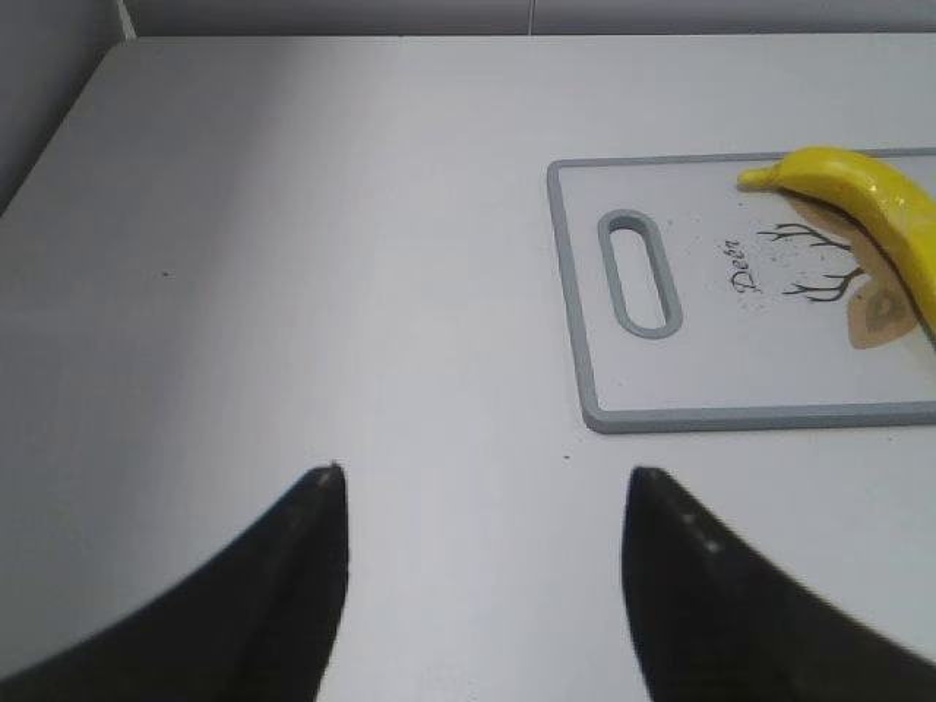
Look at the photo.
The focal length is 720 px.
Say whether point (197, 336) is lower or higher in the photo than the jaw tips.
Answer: higher
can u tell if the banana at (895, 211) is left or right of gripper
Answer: right
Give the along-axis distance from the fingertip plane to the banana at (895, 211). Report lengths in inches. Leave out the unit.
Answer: 13.5
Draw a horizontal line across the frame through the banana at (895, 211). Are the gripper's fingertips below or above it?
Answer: below
